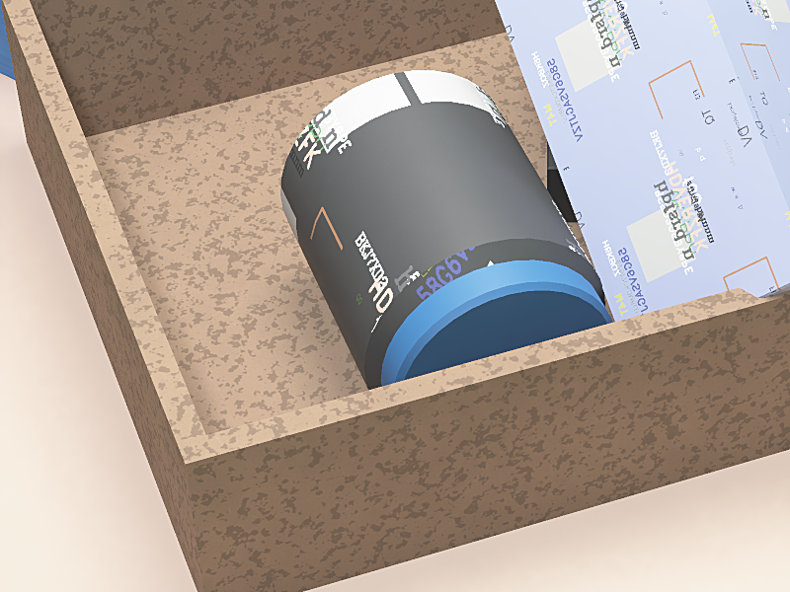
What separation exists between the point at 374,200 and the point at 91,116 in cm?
19.0

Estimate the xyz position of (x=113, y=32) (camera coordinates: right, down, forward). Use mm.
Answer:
(-108, -101, 1007)

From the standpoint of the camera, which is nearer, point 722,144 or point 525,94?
point 722,144

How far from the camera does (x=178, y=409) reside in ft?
2.706

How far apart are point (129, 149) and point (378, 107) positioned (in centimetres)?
15.7

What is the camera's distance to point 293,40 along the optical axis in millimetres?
1039

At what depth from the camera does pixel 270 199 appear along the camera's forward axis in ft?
3.294

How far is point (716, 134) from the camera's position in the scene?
856 millimetres

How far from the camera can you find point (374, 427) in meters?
0.825

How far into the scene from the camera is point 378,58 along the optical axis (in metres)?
1.059

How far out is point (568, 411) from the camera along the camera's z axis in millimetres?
851

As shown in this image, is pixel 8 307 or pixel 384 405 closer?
pixel 384 405

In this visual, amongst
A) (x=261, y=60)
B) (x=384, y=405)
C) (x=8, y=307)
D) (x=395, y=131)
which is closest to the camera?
(x=384, y=405)

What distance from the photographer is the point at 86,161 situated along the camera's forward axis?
2.999ft

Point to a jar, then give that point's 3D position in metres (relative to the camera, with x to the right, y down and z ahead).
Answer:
[433, 229], at (0.012, -0.022, 0.862)

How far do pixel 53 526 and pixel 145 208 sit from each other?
159mm

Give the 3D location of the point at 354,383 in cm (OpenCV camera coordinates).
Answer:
(-1.5, 3.1, 93.1)

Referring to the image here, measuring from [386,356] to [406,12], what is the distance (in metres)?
0.230
